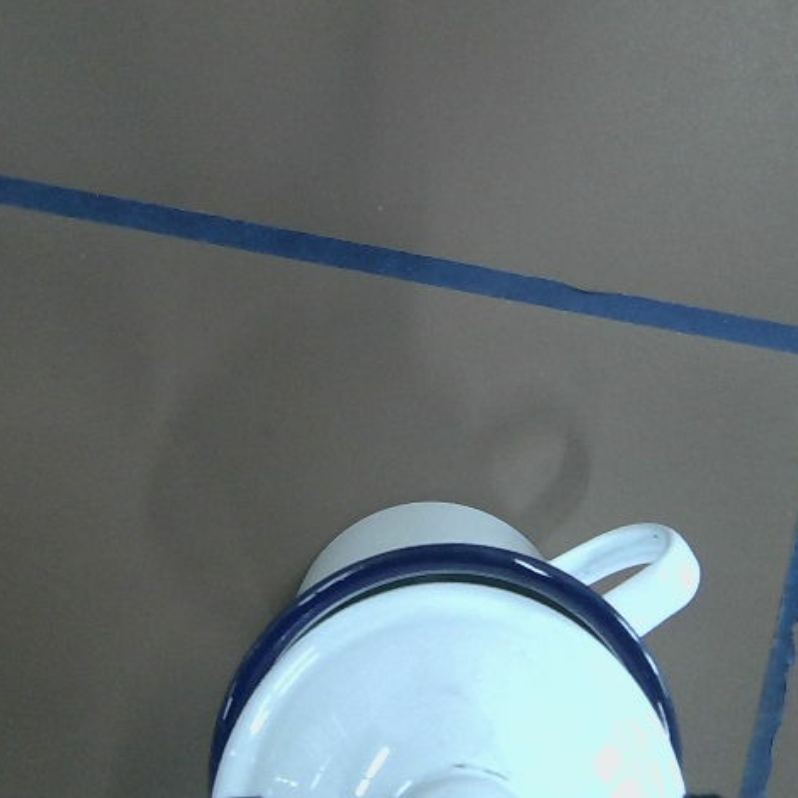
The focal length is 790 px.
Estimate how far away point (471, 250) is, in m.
0.27
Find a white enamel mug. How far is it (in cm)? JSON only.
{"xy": [669, 578], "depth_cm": 21.1}
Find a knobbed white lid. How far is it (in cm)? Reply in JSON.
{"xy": [435, 688], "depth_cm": 16.2}
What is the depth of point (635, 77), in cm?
27.3
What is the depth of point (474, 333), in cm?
27.6
